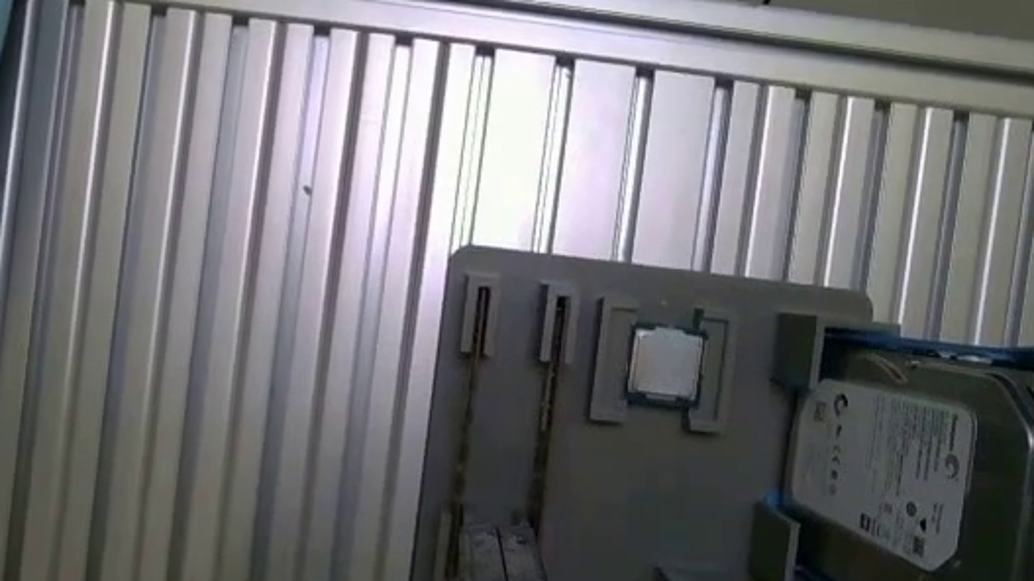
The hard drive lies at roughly 279 millimeters from the camera.
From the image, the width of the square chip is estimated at 32 millimeters.
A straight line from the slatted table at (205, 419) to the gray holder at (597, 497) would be 193 millimeters long.
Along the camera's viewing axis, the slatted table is 376 millimeters out.
